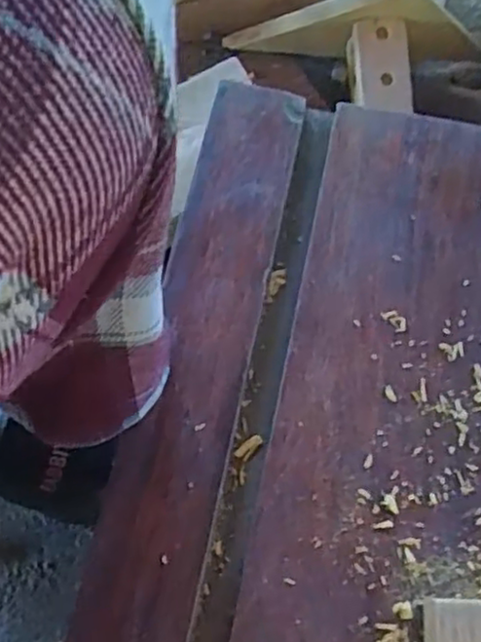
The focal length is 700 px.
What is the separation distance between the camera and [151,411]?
0.352 m

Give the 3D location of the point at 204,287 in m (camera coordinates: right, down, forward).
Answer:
(-0.019, -0.018, 0.376)

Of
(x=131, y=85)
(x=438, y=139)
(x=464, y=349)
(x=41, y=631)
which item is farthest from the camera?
(x=41, y=631)

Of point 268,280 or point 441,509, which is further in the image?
point 268,280

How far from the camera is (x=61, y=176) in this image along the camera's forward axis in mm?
116

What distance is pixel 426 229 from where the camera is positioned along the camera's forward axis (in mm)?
395

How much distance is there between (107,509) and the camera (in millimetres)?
339

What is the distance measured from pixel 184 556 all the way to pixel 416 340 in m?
0.162

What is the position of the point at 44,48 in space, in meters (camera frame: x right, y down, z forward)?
(-0.028, -0.039, 0.101)

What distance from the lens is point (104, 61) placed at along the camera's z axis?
111 mm

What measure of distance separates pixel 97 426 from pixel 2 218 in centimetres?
22.4

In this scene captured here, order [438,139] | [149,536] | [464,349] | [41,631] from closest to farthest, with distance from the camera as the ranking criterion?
[149,536]
[464,349]
[438,139]
[41,631]

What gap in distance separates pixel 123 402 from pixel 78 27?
0.224 meters

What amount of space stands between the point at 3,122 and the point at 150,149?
3.7cm

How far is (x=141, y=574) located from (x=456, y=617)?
0.144m

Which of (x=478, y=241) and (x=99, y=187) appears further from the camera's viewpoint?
(x=478, y=241)

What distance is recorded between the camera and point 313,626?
1.055 feet

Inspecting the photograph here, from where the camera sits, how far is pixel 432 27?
1.933 ft

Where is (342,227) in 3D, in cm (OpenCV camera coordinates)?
(5.8, -5.3, 39.8)

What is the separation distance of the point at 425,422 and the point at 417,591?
0.082 meters

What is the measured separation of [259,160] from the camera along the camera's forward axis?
412 mm

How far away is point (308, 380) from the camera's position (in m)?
0.364
